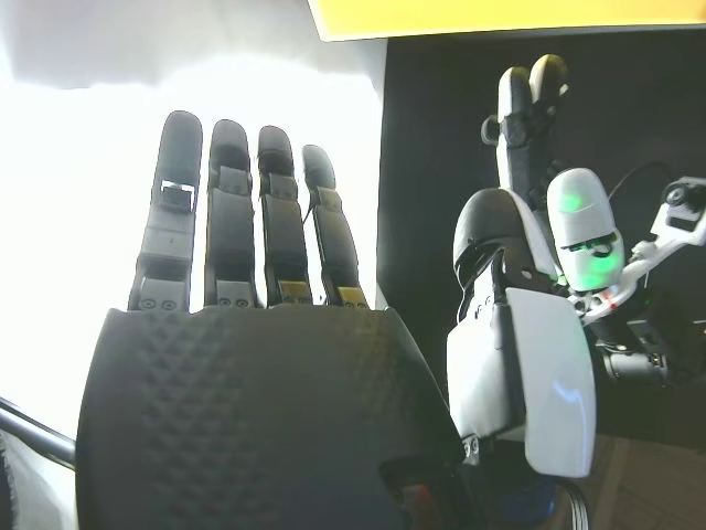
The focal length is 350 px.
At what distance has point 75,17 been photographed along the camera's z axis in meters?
0.282

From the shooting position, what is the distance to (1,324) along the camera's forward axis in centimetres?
32.3

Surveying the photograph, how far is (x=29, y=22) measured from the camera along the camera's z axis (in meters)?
0.262

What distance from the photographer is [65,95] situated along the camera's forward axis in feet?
0.971

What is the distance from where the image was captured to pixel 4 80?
264 mm

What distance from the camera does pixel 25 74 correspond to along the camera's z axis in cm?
27.1

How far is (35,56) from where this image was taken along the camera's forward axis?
27.2 centimetres
